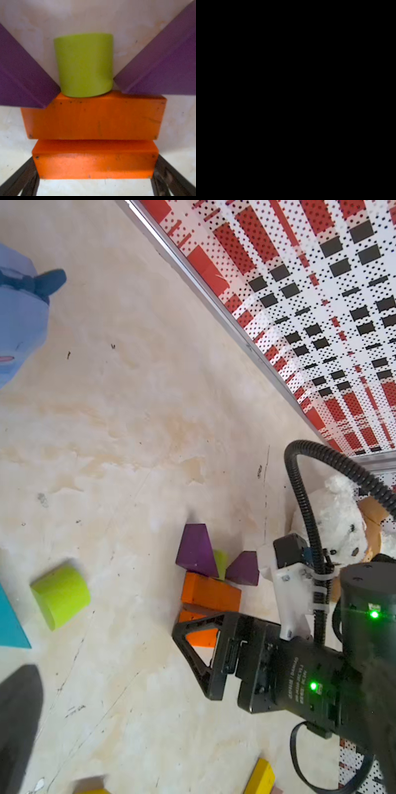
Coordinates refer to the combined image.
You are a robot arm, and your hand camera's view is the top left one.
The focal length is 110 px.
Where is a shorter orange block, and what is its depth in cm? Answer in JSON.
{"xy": [95, 162], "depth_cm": 7.9}
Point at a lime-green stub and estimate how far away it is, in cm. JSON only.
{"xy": [84, 64], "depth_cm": 5.9}
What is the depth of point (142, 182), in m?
0.109
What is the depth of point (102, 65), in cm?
6.1
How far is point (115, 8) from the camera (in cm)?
6.4
